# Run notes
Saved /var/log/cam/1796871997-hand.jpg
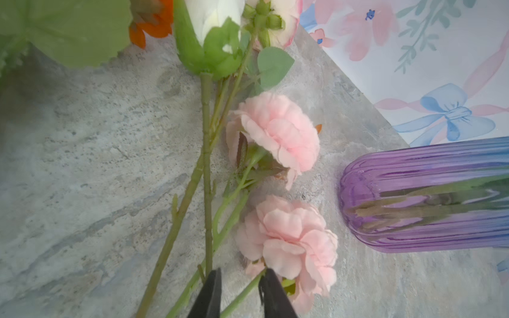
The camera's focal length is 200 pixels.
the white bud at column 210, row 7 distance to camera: 0.113 m
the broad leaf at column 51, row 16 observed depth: 0.084 m
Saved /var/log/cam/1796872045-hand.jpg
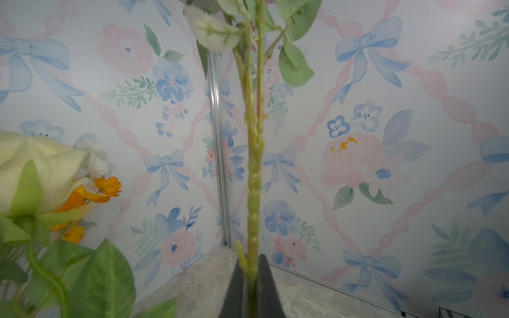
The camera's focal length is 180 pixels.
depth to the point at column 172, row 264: 0.656 m
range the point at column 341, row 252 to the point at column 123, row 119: 0.785 m
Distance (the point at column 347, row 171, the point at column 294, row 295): 0.380 m
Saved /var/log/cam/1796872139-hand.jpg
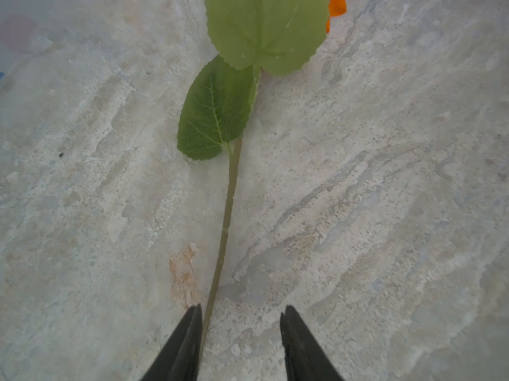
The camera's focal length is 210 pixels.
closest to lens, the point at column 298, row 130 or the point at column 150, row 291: the point at column 150, row 291
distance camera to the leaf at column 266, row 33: 0.129 m
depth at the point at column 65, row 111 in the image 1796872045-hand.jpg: 0.431 m
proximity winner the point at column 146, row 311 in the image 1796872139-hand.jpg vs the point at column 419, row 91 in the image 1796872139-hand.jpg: the point at column 146, row 311 in the image 1796872139-hand.jpg
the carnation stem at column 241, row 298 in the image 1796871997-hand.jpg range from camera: 0.141 m
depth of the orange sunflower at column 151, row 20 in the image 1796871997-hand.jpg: 0.132 m
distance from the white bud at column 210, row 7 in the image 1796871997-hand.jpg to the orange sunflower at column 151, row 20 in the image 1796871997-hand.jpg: 0.049 m
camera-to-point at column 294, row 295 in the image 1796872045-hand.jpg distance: 0.527 m
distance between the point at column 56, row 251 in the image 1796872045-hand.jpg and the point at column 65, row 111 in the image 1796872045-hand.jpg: 0.468 m
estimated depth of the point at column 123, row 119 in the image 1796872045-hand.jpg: 0.532 m
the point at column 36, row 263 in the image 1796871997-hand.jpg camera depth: 0.092 m
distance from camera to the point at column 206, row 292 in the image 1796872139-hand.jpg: 0.138 m
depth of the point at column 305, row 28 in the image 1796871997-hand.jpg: 0.331 m
